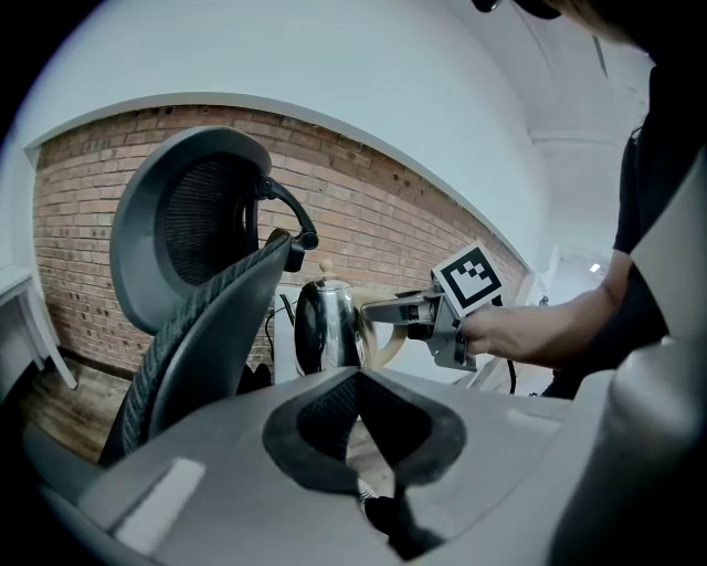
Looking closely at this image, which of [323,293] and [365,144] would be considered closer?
[323,293]

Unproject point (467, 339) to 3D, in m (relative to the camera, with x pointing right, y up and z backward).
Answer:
(0.149, -0.078, -0.195)

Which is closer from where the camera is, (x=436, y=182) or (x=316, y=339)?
(x=316, y=339)

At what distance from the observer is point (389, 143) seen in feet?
1.79

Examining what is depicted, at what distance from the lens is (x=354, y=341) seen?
23.4 cm

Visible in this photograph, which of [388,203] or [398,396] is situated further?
[388,203]

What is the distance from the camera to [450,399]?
2.36 inches

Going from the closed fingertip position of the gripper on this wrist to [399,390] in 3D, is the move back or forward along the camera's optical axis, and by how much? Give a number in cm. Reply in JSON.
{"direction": "back", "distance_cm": 3.7}

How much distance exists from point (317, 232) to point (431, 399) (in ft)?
2.35

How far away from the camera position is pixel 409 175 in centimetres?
77.2

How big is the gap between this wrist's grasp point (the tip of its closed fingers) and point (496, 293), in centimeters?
15.6

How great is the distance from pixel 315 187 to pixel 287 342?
23.38 inches

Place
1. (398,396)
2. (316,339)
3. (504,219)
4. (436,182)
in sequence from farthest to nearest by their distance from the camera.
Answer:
(504,219)
(436,182)
(316,339)
(398,396)

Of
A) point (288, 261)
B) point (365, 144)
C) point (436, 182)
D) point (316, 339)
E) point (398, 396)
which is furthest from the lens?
point (436, 182)

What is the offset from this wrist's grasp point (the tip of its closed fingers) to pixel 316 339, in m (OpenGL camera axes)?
(-0.067, -0.029, -0.116)

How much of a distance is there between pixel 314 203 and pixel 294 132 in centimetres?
31.2

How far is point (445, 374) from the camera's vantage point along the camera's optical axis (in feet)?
1.36

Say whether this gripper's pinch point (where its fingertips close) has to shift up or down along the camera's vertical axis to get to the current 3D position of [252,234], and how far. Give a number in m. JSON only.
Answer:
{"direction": "up", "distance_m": 0.120}

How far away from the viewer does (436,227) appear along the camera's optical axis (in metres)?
0.97

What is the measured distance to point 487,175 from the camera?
2.827 ft

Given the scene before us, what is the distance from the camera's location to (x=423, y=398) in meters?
0.06

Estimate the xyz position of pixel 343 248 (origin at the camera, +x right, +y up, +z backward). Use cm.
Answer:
(-7.1, 16.1, -76.7)

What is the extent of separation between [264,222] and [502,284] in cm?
72.7

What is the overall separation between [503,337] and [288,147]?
2.746 feet

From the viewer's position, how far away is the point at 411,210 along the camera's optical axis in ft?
2.80

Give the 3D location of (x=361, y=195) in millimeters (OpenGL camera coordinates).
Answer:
(17, 404, -715)

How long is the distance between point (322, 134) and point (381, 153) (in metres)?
0.29
